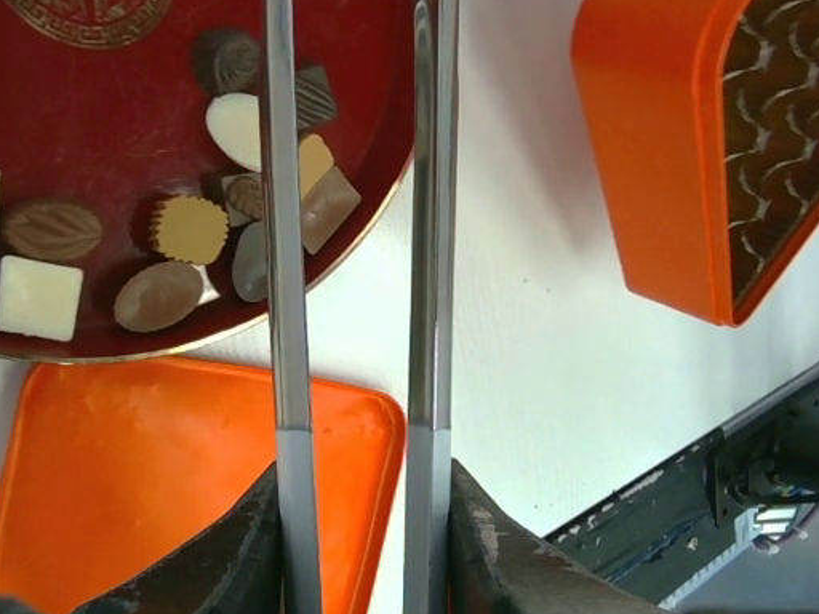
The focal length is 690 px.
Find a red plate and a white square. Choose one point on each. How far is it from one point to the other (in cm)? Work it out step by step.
Red plate: pixel (56, 111), depth ≈ 25.6 cm
White square: pixel (37, 287), depth ≈ 25.0 cm
Offset across the image ≈ 6.6 cm
Depth offset = 25.6 - 25.0 = 0.6 cm
Total distance = sqrt(offset across the image^2 + depth offset^2) = sqrt(6.6^2 + 0.6^2) = 6.6 cm
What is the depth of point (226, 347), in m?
0.314
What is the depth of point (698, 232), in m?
0.301
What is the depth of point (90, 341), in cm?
26.3
